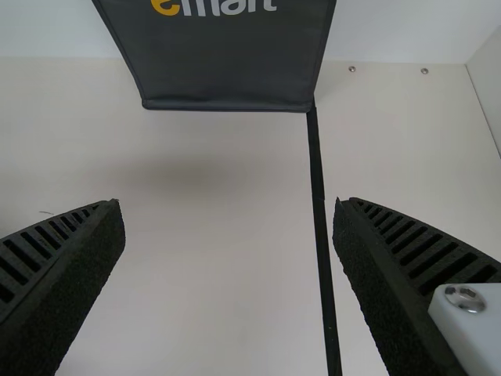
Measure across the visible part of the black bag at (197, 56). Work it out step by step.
Actual size: about 28.6 cm
Opposite edges: (123, 56), (322, 56)
Size in pixels = 322 - 123 = 199 px
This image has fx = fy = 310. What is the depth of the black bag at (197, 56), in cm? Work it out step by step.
Distance = focal length * actual size / size in pixels = 310 * 28.6 / 199 = 44.6 cm
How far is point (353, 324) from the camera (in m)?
0.396
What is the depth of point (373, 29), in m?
0.530
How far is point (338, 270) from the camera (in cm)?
42.5
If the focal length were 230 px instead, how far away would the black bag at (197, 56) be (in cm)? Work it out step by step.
Distance = focal length * actual size / size in pixels = 230 * 28.6 / 199 = 33.1 cm
